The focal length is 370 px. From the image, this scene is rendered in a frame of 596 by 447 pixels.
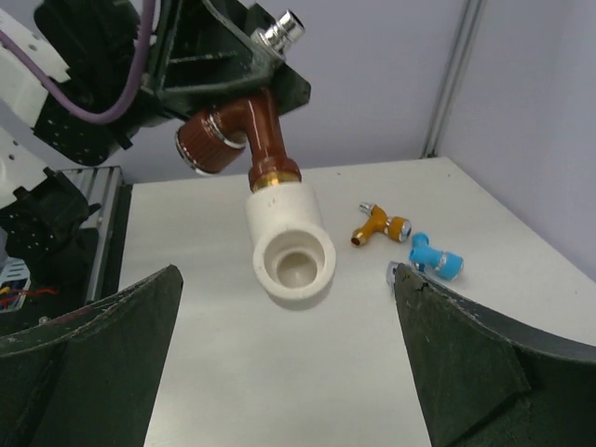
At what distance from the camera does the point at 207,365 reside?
42.0 centimetres

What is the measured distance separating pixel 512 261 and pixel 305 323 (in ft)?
1.20

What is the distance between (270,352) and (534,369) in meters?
0.40

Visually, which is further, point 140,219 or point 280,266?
point 140,219

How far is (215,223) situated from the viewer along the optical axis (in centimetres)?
62.3

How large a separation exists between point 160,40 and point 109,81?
0.09 meters

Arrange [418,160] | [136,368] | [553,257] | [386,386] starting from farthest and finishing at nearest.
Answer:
[418,160], [553,257], [386,386], [136,368]

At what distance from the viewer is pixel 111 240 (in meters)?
0.58

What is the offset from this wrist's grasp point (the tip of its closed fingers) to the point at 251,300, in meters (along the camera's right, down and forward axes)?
(-0.059, 0.080, 0.349)

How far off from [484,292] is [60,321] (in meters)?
0.56

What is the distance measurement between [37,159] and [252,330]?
1.061 ft

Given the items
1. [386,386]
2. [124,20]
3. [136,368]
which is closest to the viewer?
[136,368]

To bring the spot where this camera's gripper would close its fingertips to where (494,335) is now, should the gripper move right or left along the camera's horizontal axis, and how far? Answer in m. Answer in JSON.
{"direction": "right", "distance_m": 0.047}

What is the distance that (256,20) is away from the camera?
0.855 ft

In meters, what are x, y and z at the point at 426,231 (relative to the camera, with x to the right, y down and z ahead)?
(0.225, 0.009, 0.639)

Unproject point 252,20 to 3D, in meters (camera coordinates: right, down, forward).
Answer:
(-0.033, -0.150, 0.264)

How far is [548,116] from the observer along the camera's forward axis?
61.1 cm

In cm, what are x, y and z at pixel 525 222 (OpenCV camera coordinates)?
(43.0, -0.8, 68.3)

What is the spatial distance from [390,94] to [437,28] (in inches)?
6.11

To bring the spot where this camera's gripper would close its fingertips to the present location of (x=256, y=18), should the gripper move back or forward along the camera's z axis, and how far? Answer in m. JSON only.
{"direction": "forward", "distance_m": 0.113}

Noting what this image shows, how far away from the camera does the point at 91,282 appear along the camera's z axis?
0.49 meters

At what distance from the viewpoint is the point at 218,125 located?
0.21 meters

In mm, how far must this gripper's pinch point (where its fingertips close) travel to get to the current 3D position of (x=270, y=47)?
133

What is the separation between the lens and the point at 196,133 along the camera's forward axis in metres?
0.22

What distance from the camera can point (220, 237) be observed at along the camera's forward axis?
0.60 meters

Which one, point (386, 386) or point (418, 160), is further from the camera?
point (418, 160)

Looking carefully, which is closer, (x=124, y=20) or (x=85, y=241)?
(x=124, y=20)
